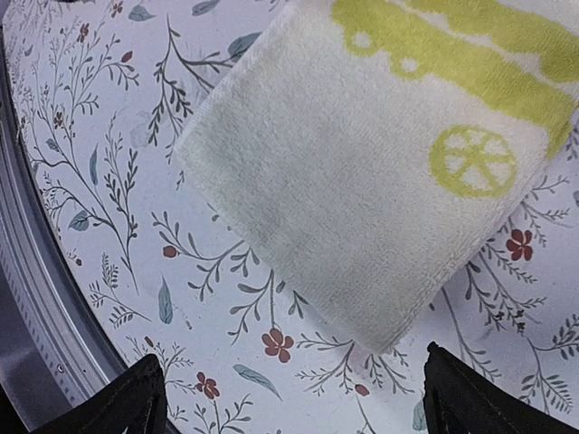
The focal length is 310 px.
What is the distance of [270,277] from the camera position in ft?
0.47

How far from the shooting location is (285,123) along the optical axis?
0.12m

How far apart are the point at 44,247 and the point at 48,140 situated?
98mm

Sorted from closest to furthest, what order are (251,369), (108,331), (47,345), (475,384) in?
(475,384) → (251,369) → (108,331) → (47,345)

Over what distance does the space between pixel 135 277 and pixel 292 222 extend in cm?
11.9

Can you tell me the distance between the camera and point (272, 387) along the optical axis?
149 millimetres

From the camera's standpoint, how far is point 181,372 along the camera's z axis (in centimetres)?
17.1

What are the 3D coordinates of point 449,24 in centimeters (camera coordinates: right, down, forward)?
(6.2, -7.5, 9.4)

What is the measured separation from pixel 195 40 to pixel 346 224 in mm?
131

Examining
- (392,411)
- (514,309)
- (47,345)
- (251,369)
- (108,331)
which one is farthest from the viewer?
(47,345)

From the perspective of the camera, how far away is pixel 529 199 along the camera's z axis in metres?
0.10

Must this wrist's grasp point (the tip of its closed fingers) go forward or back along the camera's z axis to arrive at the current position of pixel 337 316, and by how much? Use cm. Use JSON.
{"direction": "forward", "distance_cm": 1.8}

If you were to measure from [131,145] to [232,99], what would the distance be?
0.289ft

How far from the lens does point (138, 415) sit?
0.252ft

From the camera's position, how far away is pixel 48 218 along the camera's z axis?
21.4 cm

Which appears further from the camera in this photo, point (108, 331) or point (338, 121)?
point (108, 331)

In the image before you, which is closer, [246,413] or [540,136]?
[540,136]

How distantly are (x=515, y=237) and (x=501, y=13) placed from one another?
92 millimetres

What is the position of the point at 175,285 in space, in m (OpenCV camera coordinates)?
(-0.066, 0.040, 0.165)

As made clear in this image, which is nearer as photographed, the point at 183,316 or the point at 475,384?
the point at 475,384

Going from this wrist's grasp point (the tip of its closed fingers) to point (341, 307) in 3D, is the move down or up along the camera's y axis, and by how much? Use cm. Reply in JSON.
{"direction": "up", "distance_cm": 1.8}

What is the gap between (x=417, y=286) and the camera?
99mm

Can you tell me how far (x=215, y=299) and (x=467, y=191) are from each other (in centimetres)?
12.9

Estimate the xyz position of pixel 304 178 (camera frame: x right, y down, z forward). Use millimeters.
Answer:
(5, -14, 118)

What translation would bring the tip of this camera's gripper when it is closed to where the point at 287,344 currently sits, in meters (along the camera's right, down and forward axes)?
(-0.003, 0.012, 0.051)

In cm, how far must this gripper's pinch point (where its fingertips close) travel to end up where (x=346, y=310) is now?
3.0

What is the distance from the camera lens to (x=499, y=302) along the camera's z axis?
0.11 m
